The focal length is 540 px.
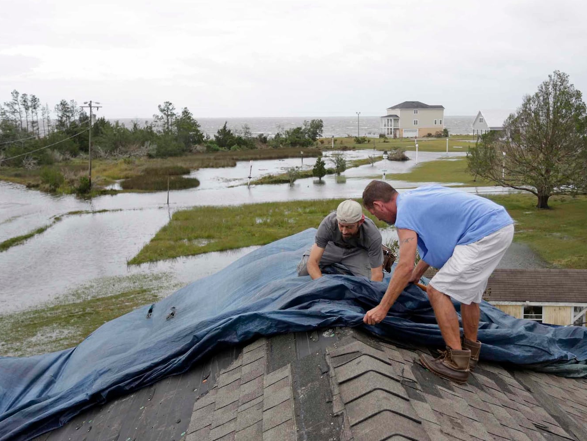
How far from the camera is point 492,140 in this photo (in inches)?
1272

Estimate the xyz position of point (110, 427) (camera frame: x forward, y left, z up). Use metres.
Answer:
(4.23, 1.42, -1.61)

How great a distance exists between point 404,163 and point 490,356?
53.8 meters

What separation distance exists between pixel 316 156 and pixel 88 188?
114 ft

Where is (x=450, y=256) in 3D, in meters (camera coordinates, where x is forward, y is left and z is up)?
(4.29, -1.24, -0.28)

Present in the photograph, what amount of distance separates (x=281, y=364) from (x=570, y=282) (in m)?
11.6

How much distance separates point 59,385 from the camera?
639cm

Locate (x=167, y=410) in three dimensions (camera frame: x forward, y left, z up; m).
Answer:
(4.16, 0.97, -1.45)

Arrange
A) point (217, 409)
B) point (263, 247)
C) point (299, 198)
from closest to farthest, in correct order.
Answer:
point (217, 409) < point (263, 247) < point (299, 198)

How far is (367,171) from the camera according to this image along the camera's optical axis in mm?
52175

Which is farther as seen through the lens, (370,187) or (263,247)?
(263,247)

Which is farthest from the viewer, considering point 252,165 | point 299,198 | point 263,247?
point 252,165

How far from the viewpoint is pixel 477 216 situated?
4180mm

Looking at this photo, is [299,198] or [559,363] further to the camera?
[299,198]

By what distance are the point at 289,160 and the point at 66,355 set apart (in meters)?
61.4

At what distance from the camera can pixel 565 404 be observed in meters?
4.36

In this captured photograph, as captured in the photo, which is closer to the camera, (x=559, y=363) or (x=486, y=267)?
(x=486, y=267)

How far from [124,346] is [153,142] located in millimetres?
71170

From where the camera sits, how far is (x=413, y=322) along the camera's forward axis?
446 cm

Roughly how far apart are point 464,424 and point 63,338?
1172 centimetres

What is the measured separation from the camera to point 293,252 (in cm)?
845

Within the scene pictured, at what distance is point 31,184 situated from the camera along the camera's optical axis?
1899 inches

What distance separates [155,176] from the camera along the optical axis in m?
52.1
